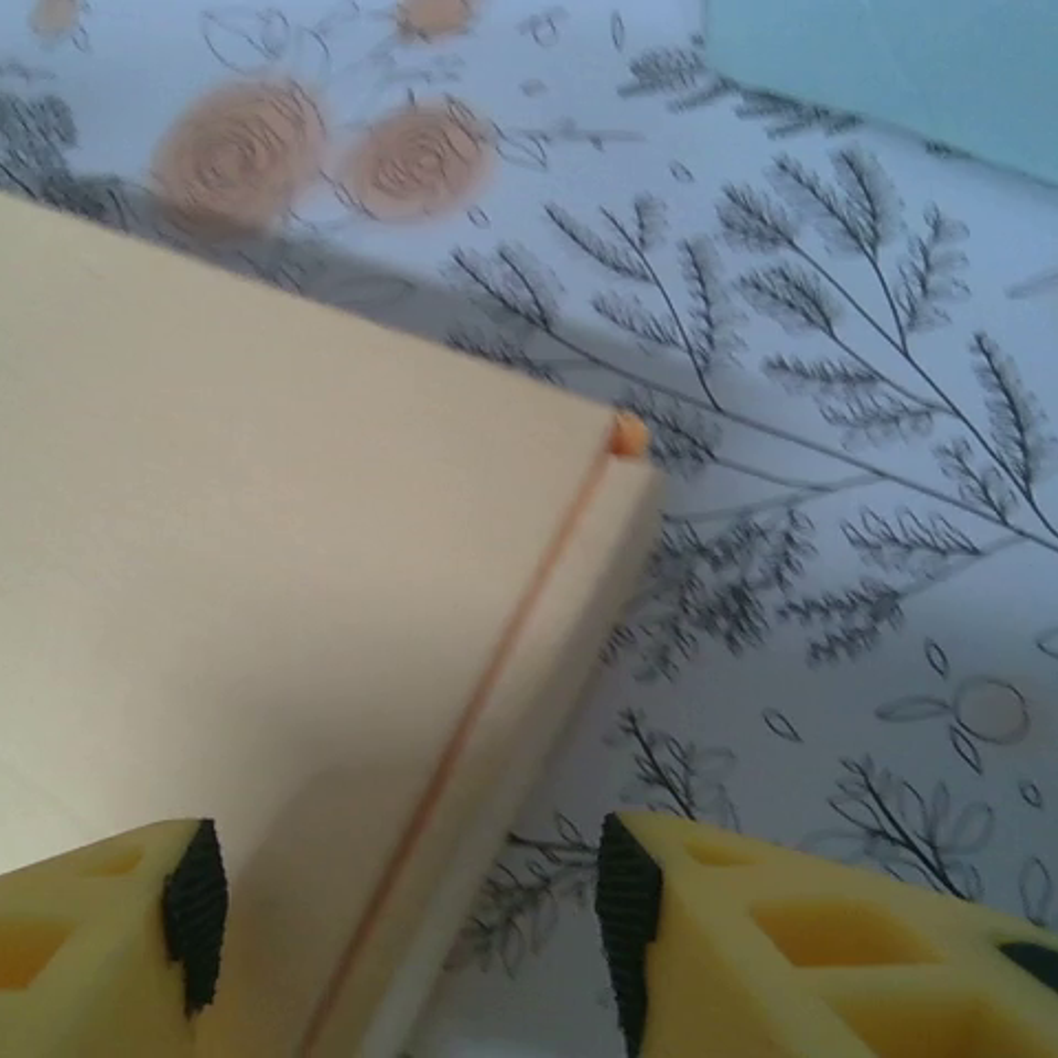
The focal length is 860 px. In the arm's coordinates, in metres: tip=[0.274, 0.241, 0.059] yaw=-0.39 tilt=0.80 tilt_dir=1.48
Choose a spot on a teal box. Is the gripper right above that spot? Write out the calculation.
Teal box: at (997, 78)
Going straight down, the gripper lands at: (426, 854)
Gap right in the picture ≈ 0.086 m
Gap up in the picture ≈ 0.108 m
Picture right, in the arm's axes = (cos(yaw), sin(yaw)) = (cos(-0.39), sin(-0.39)) = (0.925, -0.380)
Picture up, in the arm's axes = (-sin(yaw), cos(yaw)) = (0.380, 0.925)
Move = gap right × picture right + gap up × picture up = 0.086 × (0.925, -0.380) + 0.108 × (0.380, 0.925) = (0.121, 0.067) m
Goal = tip + move = (0.274, 0.241) + (0.121, 0.067) = (0.395, 0.308) m
Distance to move = √(0.121² + 0.067²) = 0.138 m
Lined up (within 0.02 m)? 0.138 ≥ 0.02, so no
